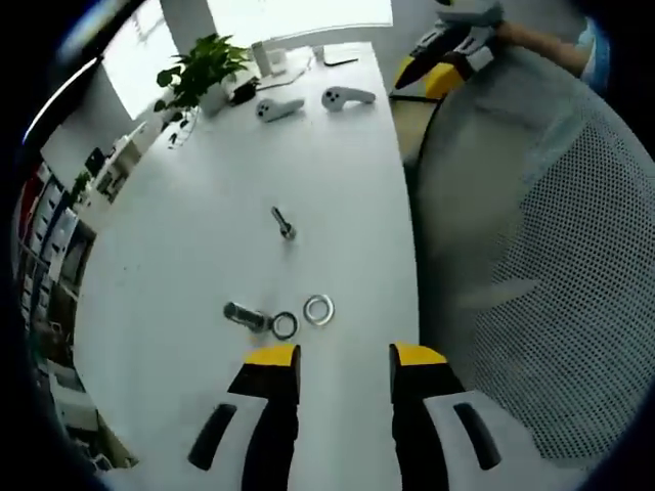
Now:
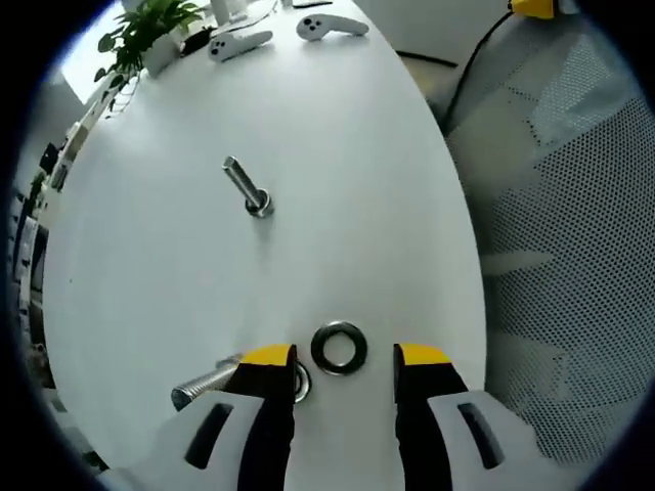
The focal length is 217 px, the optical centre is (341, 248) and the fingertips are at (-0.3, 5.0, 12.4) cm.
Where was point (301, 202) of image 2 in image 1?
[319, 234]
